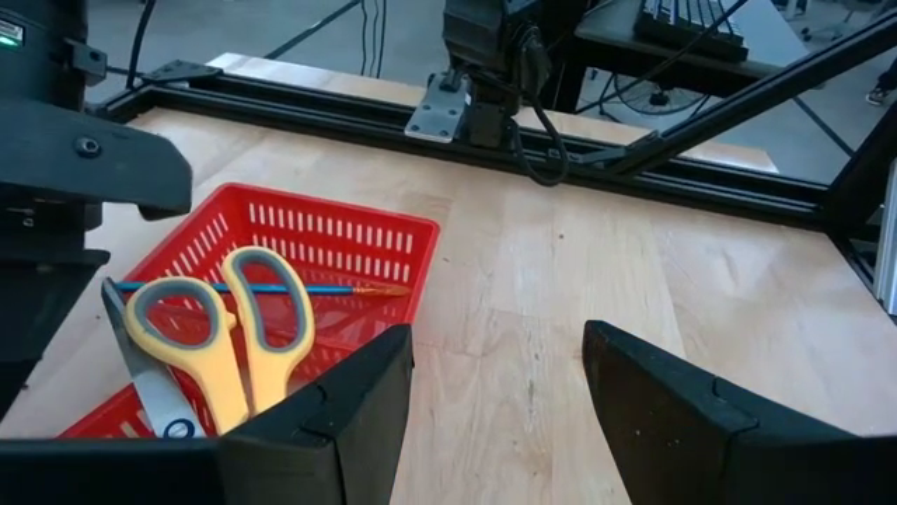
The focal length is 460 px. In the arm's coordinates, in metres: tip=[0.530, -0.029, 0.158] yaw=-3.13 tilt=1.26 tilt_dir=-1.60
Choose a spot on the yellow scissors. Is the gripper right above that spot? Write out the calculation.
Yellow scissors: pixel (206, 359)
Where the gripper would land: below the picture
Offset right in the picture ≈ -0.102 m
Offset up in the picture ≈ 0.046 m
Picture right, in the arm's axes = (cos(yaw), sin(yaw)) = (cos(-3.13), sin(-3.13)) = (-1.000, -0.012)
Picture up, in the arm's axes = (-sin(yaw), cos(yaw)) = (0.012, -1.000)
Move = offset right × picture right + offset up × picture up = -0.102 × (-1.000, -0.012) + 0.046 × (0.012, -1.000) = (0.103, -0.045) m
Target = tip + move = (0.530, -0.029) + (0.103, -0.045) = (0.633, -0.074) m
Length of the move = √(0.103² + (-0.045)²) = 0.112 m
Lined up (within 0.02 m)? 0.112 ≥ 0.02, so no
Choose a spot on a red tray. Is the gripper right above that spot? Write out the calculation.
Red tray: pixel (351, 244)
Where the gripper would land: below the picture
Offset right in the picture ≈ -0.065 m
Offset up in the picture ≈ 0.170 m
Picture right, in the arm's axes = (cos(yaw), sin(yaw)) = (cos(-3.13), sin(-3.13)) = (-1.000, -0.012)
Picture up, in the arm's axes = (-sin(yaw), cos(yaw)) = (0.012, -1.000)
Move = offset right × picture right + offset up × picture up = -0.065 × (-1.000, -0.012) + 0.170 × (0.012, -1.000) = (0.067, -0.169) m
Target = tip + move = (0.530, -0.029) + (0.067, -0.169) = (0.597, -0.198) m
Length of the move = √(0.067² + (-0.169)²) = 0.182 m
Lined up (within 0.02 m)? 0.182 ≥ 0.02, so no
